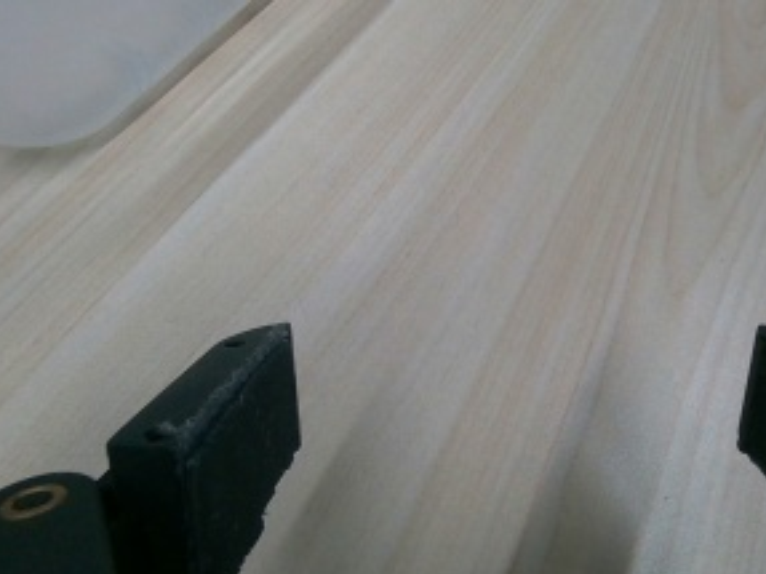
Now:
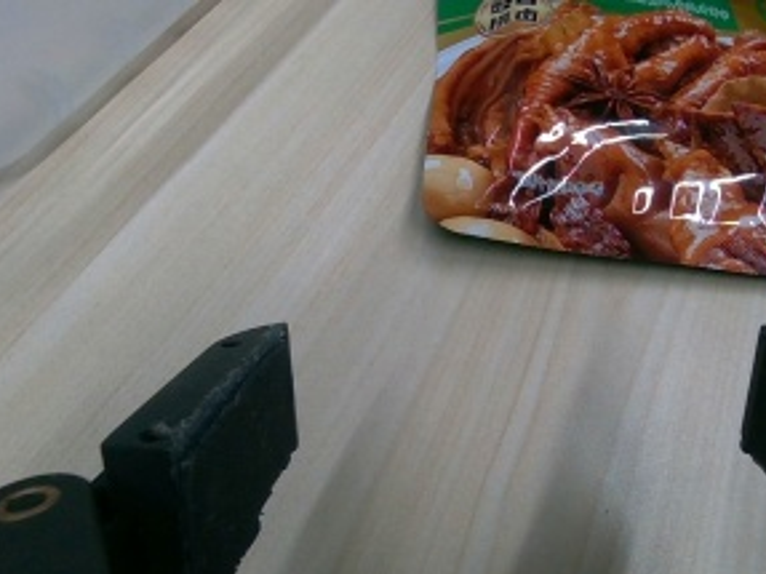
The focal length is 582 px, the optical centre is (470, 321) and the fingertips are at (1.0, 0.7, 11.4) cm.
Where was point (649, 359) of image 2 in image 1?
[708, 352]
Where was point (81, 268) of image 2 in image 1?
[156, 237]
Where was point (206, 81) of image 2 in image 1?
[277, 62]
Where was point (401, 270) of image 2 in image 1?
[467, 255]
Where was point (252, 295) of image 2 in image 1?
[320, 270]
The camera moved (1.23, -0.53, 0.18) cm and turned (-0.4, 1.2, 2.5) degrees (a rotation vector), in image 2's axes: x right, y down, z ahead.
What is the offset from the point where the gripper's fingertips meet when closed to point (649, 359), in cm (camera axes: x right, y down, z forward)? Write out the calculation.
Same point in image 1: (708, 352)
Lens distortion: small
With the camera's turn undone = (708, 352) rotated by (0.4, -1.2, -2.5) degrees = (695, 338)
Disparity in x = 695 - 649 = 46 px
Pixels from centre = 695 - 470 = 225 px
Depth = (focal length * move right - pixels from centre * move ahead) / disparity = (582 * 1.23 - 225 * 0.18) / 46 = (715.86 - 40.5) / 46 = 675.36 / 46 = 14.7 cm
Right of the camera = (x - centre x) * depth / focal length = (649 - 470) * 14.7 / 582 = 4.5 cm
Down from the camera = (y - centre y) * depth / focal length = (359 - 321) * 14.7 / 582 = 1.0 cm
From the fingertips = (right, down, depth) - fingertips = (4.5, 1.0, 14.7) - (1.0, 0.7, 11.4) = (3.5, 0.3, 3.3) cm
If I closed now, would that point be between the fingertips? no
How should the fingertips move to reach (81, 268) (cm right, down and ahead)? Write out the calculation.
Same point in image 1: (156, 237)
Lens distortion: small
With the camera's turn undone = (156, 237) rotated by (0.4, -1.2, -2.5) degrees = (136, 246)
Disparity in x = 136 - 81 = 55 px
Pixels from centre = 136 - 470 = -334 px
Depth = (focal length * move right - pixels from centre * move ahead) / disparity = (582 * 1.23 - (-334) * 0.18) / 55 = (715.86 - (-60.12)) / 55 = 775.98 / 55 = 14.1 cm
Right of the camera = (x - centre x) * depth / focal length = (81 - 470) * 14.1 / 582 = -9.4 cm
Down from the camera = (y - centre y) * depth / focal length = (268 - 321) * 14.1 / 582 = -1.3 cm
From the fingertips = (right, down, depth) - fingertips = (-9.4, -1.3, 14.1) - (1.0, 0.7, 11.4) = (-10.4, -2.0, 2.7) cm
If I closed now, would that point be between the fingertips? no
